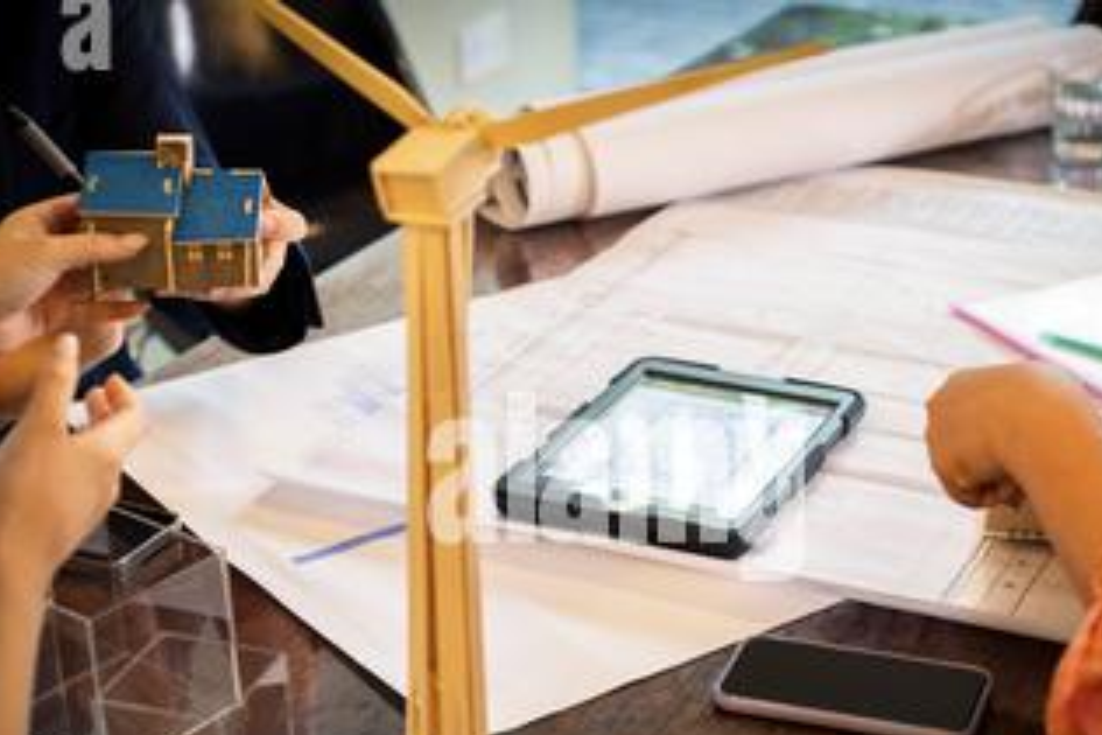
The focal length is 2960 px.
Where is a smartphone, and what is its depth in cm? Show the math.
Location: (855, 691)
Opposite edges: (722, 677), (984, 708)
Apparent span = √((984 - 722)² + (708 - 677)²) = 264 px
True span ≈ 14.8 cm
Distance = focal length · true span / apparent span = 2960 · 14.8 / 264 = 165.9 cm
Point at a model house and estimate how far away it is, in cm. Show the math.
Location: (176, 218)
Opposite edges: (85, 183), (260, 253)
Apparent span = √((260 - 85)² + (253 - 183)²) = 188 px
True span ≈ 11.4 cm
Distance = focal length · true span / apparent span = 2960 · 11.4 / 188 = 179.5 cm
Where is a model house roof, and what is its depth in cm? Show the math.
Location: (173, 197)
Opposite edges: (85, 180), (257, 211)
Apparent span = √((257 - 85)² + (211 - 180)²) = 175 px
True span ≈ 10.5 cm
Distance = focal length · true span / apparent span = 2960 · 10.5 / 175 = 177.6 cm
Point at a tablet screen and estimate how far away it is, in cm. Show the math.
Location: (687, 446)
Opposite edges: (544, 467), (827, 421)
Apparent span = √((827 - 544)² + (467 - 421)²) = 287 px
True span ≈ 18.0 cm
Distance = focal length · true span / apparent span = 2960 · 18.0 / 287 = 185.6 cm
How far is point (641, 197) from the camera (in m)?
2.314
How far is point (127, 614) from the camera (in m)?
1.679
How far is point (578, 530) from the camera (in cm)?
180.6
